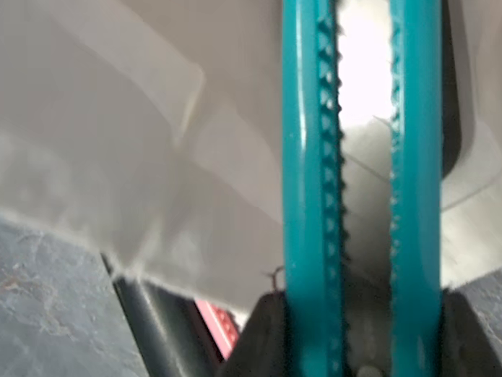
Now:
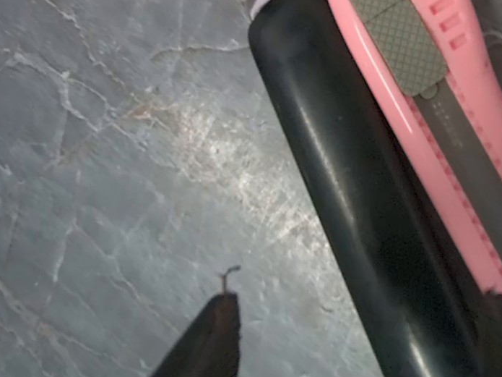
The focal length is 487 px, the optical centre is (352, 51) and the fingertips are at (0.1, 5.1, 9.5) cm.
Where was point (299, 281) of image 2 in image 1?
out of view
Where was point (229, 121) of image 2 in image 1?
[80, 288]
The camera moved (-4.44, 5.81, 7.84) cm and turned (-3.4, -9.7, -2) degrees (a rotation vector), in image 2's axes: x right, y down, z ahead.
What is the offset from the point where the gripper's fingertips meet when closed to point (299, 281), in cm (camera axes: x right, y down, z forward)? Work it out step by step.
Same point in image 1: out of view, so can't triangulate
Depth by eye: about 14.6 cm
Right of the camera: about -1.6 cm
Down from the camera: about 6.4 cm
From the fingertips = (right, down, depth) - fingertips = (-1.6, 6.4, 14.6) - (0.1, 5.1, 9.5) = (-1.7, 1.3, 5.1) cm
If I closed now, would that point be between the fingertips? no
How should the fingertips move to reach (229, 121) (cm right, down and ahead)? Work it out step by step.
Same point in image 1: (80, 288)
Lens distortion: small, but non-square pixels can throw off triangulation
Depth by eye: about 15.3 cm
Right of the camera = (x - centre x) * depth / focal length = (229 - 352) * 15.3 / 487 = -3.9 cm
Down from the camera = (y - centre y) * depth / focal length = (121 - 51) * 15.3 / 487 = 2.2 cm
From the fingertips = (right, down, depth) - fingertips = (-3.9, 2.2, 15.3) - (0.1, 5.1, 9.5) = (-4.0, -2.9, 5.8) cm
If I closed now, would that point be between the fingertips? no
